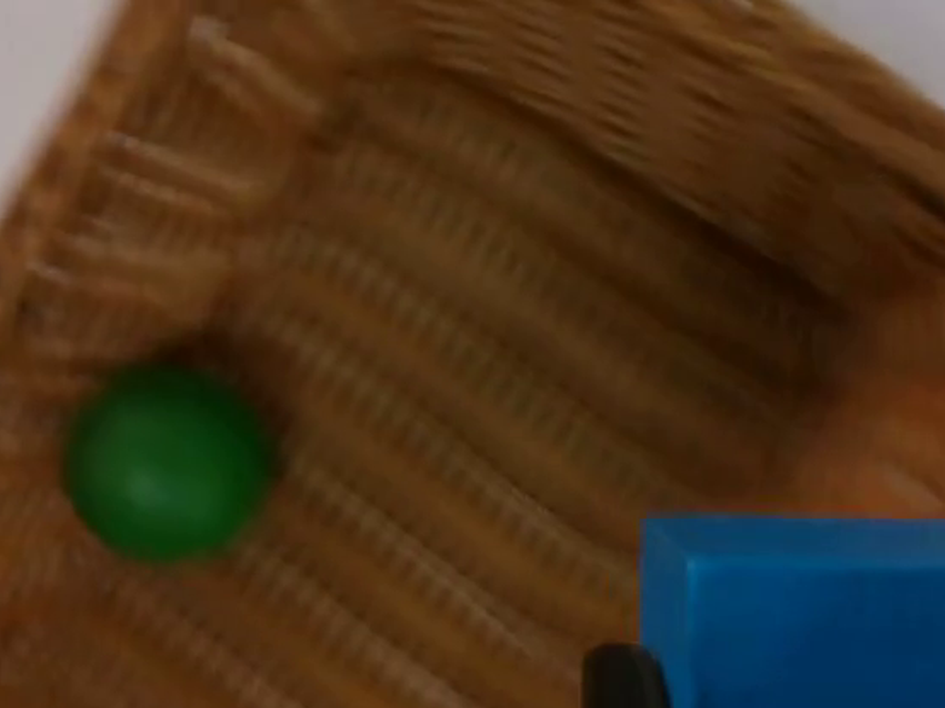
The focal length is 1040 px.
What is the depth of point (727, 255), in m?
0.238
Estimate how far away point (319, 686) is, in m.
0.251
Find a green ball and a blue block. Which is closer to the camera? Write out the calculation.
Green ball: at (168, 464), depth ≈ 21.3 cm
Blue block: at (841, 666), depth ≈ 10.2 cm
Depths: 10.2 < 21.3
Closer: blue block
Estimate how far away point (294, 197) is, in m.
0.246
